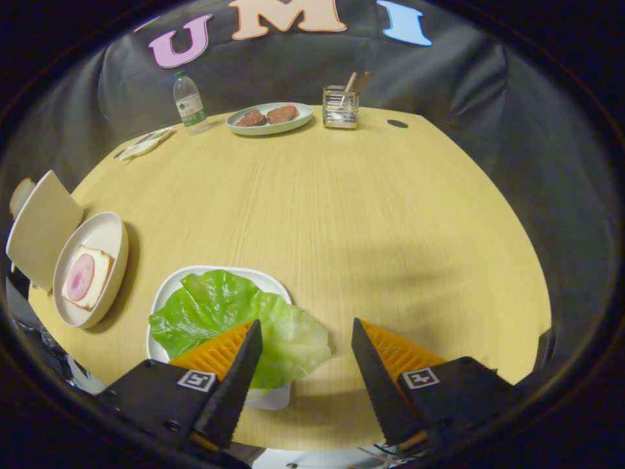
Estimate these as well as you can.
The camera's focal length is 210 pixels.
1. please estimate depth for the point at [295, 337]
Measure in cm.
about 15.7 cm
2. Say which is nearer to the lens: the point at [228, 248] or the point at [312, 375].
the point at [312, 375]
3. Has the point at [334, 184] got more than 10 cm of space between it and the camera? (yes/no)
yes
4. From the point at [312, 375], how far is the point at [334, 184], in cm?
about 27.3 cm
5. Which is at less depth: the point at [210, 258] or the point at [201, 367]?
the point at [201, 367]
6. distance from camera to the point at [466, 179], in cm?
about 33.3 cm
